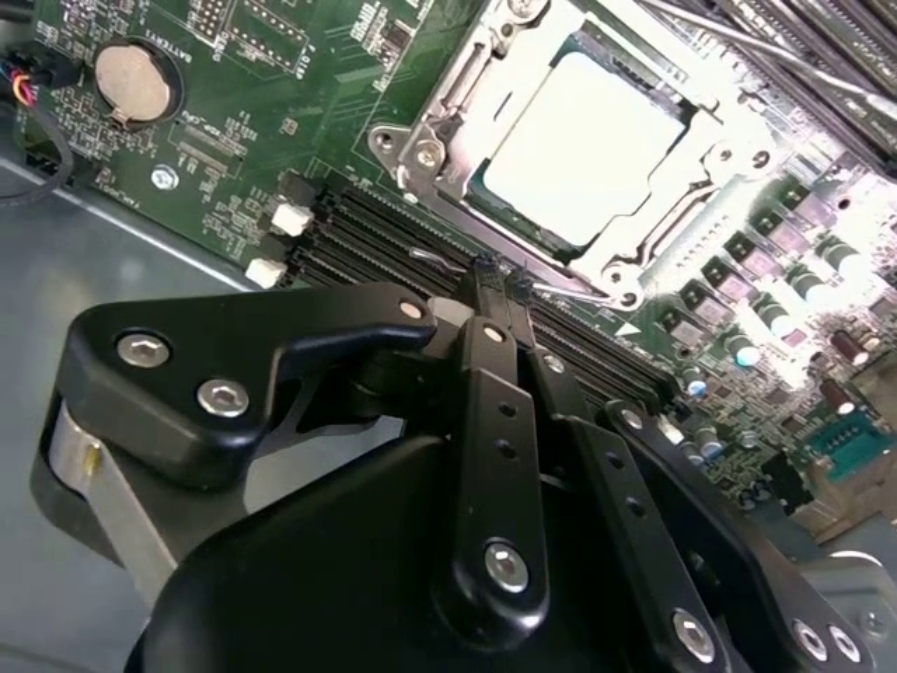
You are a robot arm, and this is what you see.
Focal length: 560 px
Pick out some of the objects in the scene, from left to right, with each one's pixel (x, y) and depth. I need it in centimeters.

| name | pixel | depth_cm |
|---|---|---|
| black cable | [51, 128] | 14.8 |
| green motherboard | [271, 89] | 15.5 |

